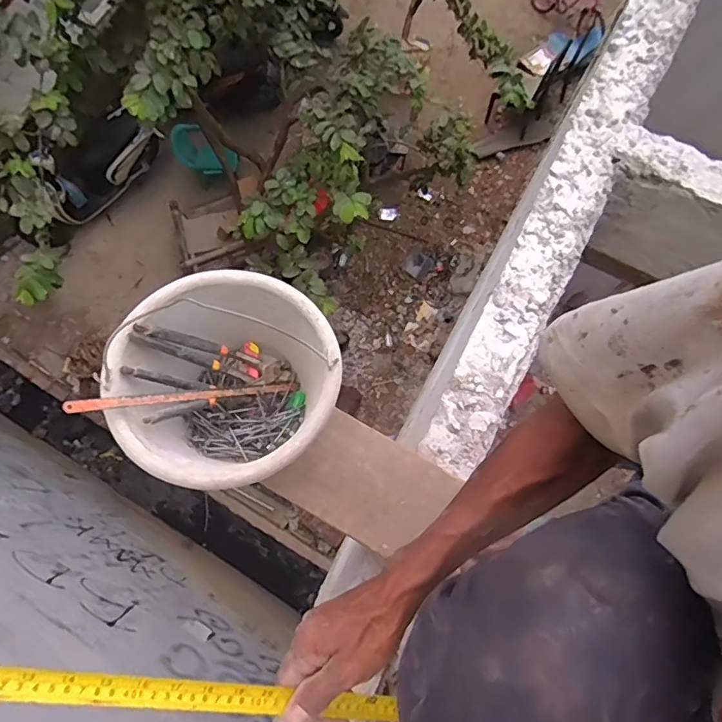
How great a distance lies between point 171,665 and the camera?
90.48 inches

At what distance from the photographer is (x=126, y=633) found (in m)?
2.317

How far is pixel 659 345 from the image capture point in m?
0.267

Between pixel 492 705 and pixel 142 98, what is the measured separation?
2.485 metres

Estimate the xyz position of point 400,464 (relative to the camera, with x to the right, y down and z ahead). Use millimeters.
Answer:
(55, 143, 710)

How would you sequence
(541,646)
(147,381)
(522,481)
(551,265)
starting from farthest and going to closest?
(551,265), (147,381), (522,481), (541,646)

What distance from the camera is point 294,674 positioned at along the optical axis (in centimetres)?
43.0

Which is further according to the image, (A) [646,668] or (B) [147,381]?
(B) [147,381]

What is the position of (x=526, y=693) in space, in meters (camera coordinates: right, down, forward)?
(0.086, 0.173, 0.266)

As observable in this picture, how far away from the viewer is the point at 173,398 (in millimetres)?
602

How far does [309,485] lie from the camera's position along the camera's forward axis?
0.697 metres

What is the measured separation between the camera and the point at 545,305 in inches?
34.96

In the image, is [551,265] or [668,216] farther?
[668,216]

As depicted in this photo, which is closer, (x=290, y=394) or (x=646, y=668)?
(x=646, y=668)

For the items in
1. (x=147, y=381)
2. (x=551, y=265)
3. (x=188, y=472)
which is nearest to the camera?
(x=188, y=472)

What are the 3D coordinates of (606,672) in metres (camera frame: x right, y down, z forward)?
(0.140, 0.177, 0.289)

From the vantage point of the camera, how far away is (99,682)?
372mm

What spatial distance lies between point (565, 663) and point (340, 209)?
260.2 centimetres

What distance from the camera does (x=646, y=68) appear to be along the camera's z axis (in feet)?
3.392

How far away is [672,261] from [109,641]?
8.108 feet

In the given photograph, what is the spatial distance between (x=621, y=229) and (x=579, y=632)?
1009 mm

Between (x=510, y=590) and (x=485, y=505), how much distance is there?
105mm

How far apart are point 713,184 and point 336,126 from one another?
6.909 ft
